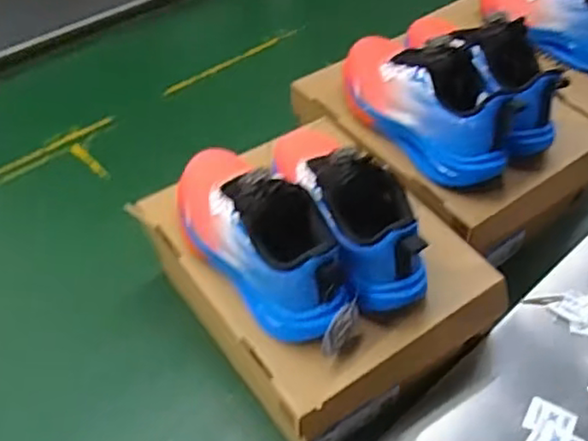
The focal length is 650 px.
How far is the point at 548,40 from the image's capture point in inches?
33.84

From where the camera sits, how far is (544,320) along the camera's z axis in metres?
0.67

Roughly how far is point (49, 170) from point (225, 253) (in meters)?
0.40

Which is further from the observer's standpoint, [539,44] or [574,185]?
[539,44]

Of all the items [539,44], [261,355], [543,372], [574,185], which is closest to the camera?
[261,355]

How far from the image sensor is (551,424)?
590mm

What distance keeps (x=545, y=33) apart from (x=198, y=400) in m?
0.65

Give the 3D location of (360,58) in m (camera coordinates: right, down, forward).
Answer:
(0.080, -0.192, 0.775)

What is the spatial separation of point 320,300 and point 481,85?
1.036 feet

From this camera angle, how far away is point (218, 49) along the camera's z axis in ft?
3.65

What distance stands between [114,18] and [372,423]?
0.79 m

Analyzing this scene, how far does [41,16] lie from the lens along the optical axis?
1291 millimetres

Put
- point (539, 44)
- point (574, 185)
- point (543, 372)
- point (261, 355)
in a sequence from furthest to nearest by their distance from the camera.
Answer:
1. point (539, 44)
2. point (574, 185)
3. point (543, 372)
4. point (261, 355)

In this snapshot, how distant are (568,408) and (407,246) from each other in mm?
253

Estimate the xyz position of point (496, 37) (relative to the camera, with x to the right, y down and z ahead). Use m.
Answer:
(0.216, -0.197, 0.679)

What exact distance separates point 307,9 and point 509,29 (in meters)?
0.56

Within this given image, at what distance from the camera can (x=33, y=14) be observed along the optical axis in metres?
1.29

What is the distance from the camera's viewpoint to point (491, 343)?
0.66 metres

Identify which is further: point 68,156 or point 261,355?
point 68,156

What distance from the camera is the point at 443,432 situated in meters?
0.59

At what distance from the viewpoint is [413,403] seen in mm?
638

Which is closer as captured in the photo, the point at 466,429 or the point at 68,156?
the point at 466,429

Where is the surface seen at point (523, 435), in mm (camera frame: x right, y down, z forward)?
(216, 203, 587)
